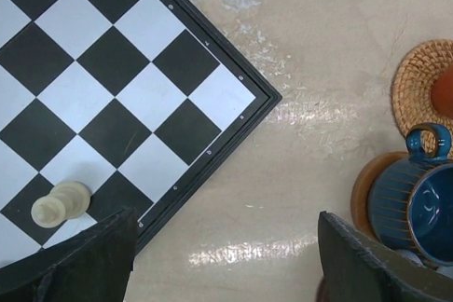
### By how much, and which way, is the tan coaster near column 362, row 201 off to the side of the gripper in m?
My estimate is 0.105 meters right.

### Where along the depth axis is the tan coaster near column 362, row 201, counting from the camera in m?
Approximately 0.305 meters.

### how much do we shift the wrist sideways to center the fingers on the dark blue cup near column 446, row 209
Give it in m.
Approximately 0.174 meters right.

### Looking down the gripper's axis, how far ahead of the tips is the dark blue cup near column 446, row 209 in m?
I'd say 0.085 meters.

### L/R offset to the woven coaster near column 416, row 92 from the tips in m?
Just about 0.158 meters right.

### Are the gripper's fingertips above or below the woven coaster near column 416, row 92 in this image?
The gripper's fingertips appear below the woven coaster near column 416, row 92 in the image.

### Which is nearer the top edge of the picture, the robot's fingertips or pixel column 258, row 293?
The robot's fingertips are nearer the top of the picture than pixel column 258, row 293.

